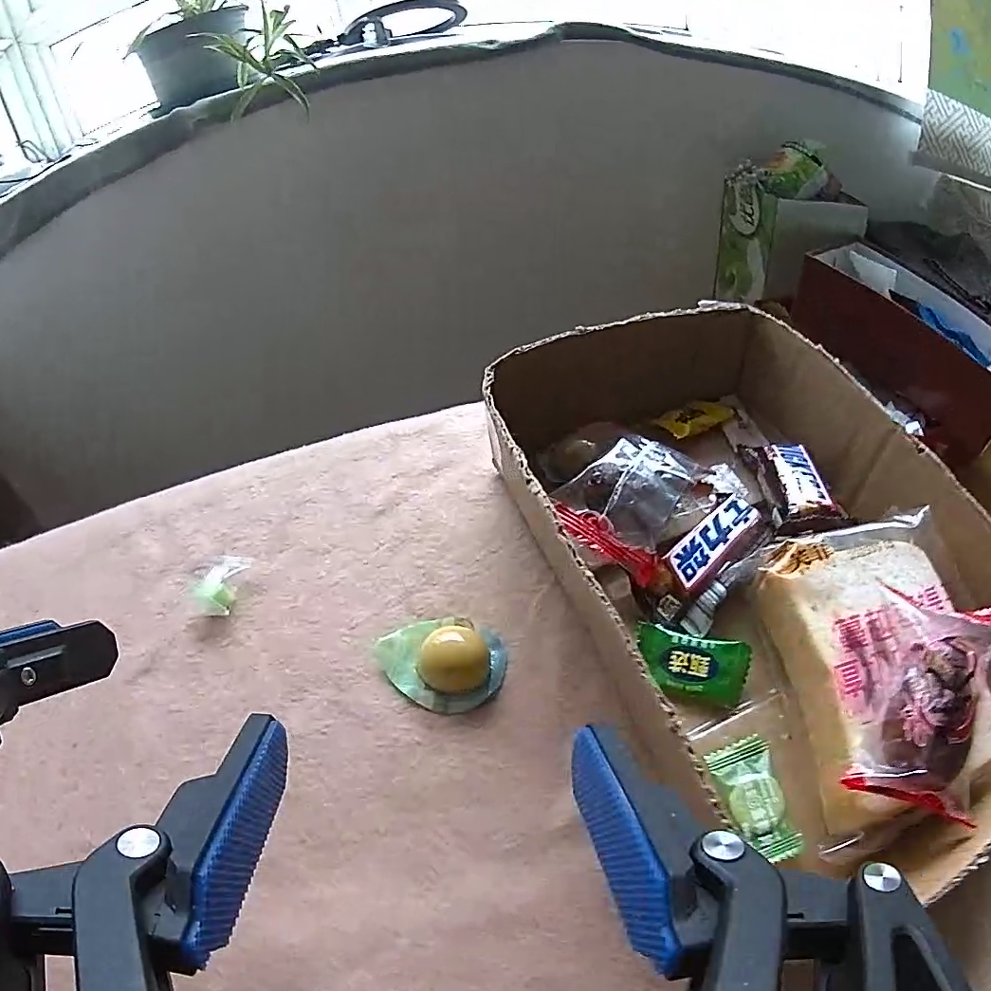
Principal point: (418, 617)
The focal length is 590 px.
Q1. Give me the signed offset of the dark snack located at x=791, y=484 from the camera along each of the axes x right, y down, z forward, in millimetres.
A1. (162, -42, 218)

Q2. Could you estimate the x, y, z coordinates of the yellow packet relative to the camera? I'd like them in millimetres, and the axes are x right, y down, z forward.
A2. (144, -86, 275)

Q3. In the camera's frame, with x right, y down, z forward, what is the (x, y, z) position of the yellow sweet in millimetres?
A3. (12, 29, 223)

